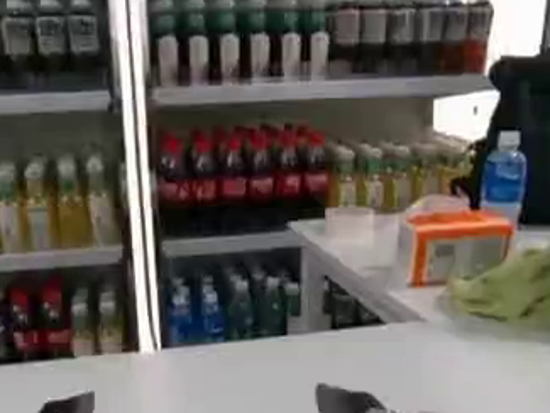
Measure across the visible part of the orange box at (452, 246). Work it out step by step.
Physical span ≈ 15.5 cm
Endpoints: (397, 250), (507, 244)
Span in the image = √((507 - 397)² + (250 - 244)²) = 110 px
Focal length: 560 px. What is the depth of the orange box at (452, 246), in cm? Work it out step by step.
Distance from the camera = focal length × physical span / span in the image = 560 × 15.5 / 110 = 78.9 cm
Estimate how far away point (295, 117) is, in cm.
167.3
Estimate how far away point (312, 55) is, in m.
1.34
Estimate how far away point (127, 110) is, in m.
1.17
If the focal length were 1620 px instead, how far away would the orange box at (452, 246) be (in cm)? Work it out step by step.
Distance from the camera = focal length × physical span / span in the image = 1620 × 15.5 / 110 = 228.3 cm
